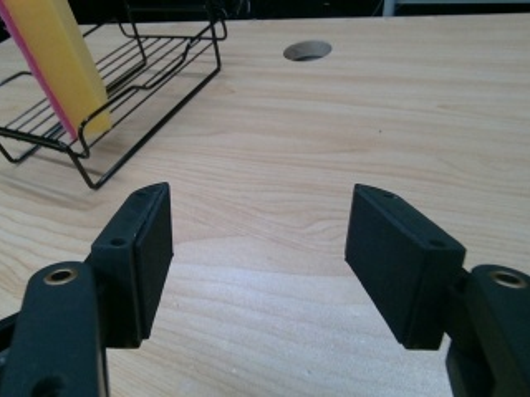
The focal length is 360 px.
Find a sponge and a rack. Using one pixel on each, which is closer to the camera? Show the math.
Sponge: pixel (40, 20), depth: about 20.7 cm
Rack: pixel (143, 68), depth: about 42.4 cm
Depths: 20.7 < 42.4
Closer to the camera: sponge
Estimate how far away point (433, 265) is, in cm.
7.1
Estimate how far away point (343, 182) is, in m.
0.232
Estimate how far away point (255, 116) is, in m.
0.306
